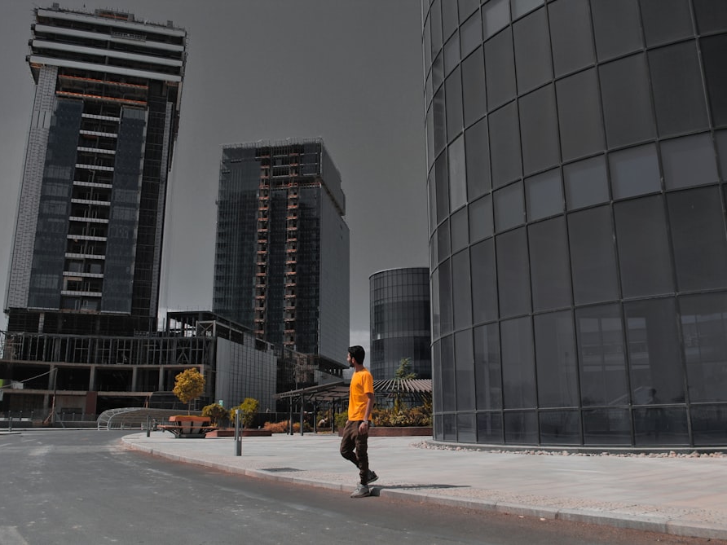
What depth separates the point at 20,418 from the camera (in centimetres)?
6667

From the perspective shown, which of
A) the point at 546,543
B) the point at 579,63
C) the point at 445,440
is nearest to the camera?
the point at 546,543

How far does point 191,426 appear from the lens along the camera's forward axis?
33.8m

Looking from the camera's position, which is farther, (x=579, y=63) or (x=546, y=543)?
(x=579, y=63)

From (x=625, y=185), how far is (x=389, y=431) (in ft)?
65.0

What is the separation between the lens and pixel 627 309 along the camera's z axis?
47.9 feet

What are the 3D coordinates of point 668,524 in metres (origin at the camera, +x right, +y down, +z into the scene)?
(2.81, 2.32, 5.48)

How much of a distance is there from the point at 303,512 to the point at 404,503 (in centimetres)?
141

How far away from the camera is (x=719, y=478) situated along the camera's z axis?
8938 mm

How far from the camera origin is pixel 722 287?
44.9 ft

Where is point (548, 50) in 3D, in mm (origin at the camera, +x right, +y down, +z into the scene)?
(5345, -6410, 17173)

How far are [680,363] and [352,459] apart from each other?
934cm

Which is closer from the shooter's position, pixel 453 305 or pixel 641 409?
pixel 641 409

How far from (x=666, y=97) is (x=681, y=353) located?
6.48m

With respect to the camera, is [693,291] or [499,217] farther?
[499,217]

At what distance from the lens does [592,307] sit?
15.2 metres

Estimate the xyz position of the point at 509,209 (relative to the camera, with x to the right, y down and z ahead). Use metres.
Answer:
(4.31, -1.85, 17.57)

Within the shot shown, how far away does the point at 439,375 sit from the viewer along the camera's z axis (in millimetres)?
20461

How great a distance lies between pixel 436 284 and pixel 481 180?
173 inches

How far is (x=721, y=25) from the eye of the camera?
48.9 ft

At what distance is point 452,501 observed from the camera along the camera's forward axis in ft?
23.6

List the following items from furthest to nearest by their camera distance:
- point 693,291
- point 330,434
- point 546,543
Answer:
point 330,434 > point 693,291 > point 546,543

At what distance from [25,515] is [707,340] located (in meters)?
13.6
